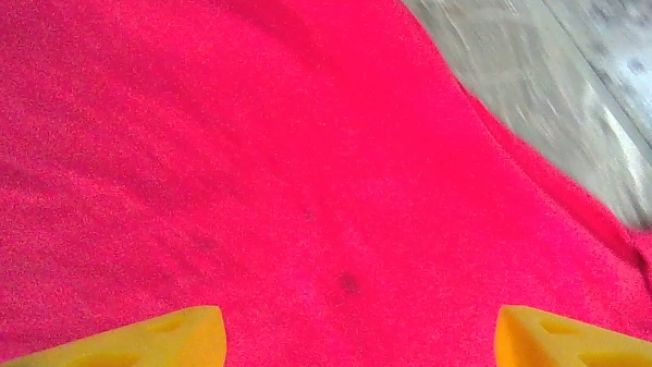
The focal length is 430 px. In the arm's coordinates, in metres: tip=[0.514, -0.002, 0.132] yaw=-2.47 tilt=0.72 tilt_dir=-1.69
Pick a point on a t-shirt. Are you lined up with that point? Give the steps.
T-shirt: at (273, 158)
Going straight down, the gripper lands at: (225, 257)
Gap right in the image ≈ 0.022 m
Gap up in the image ≈ 0.044 m
Image right, in the arm's axes = (cos(yaw), sin(yaw)) = (cos(-2.47), sin(-2.47)) = (-0.783, -0.622)
Image up, in the arm's axes = (-sin(yaw), cos(yaw)) = (0.622, -0.783)
Move = gap right * image right + gap up * image up = 0.022 * (-0.783, -0.622) + 0.044 * (0.622, -0.783) = (0.010, -0.048) m
Goal = tip + move = (0.514, -0.002) + (0.010, -0.048) = (0.524, -0.050) m
Length of the move = sqrt(0.010^2 + (-0.048)^2) = 0.049 m
Lined up (within 0.02 m)? 0.049 >= 0.02, so no
